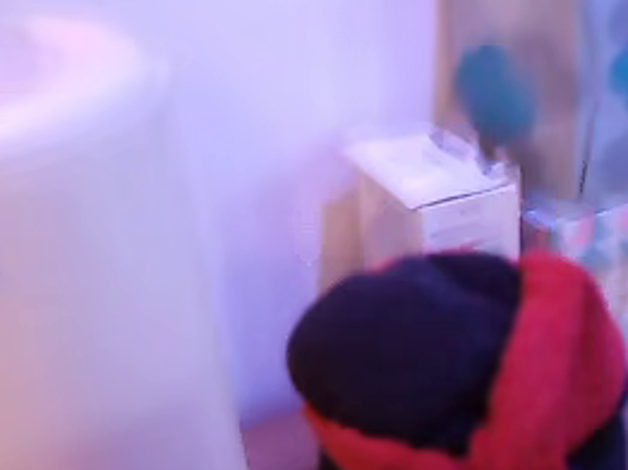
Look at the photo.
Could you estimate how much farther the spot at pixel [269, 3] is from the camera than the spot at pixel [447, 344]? 404 millimeters.
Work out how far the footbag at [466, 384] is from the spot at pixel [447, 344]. 5 millimeters.
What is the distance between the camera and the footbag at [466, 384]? 110 millimeters.
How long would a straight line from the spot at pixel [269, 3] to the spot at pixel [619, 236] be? 208 millimeters.
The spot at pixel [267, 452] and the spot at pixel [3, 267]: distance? 282 millimeters.
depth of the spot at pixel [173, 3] 500 millimeters.
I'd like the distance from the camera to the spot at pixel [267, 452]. 584 millimeters.
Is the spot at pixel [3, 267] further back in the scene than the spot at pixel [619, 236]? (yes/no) No.
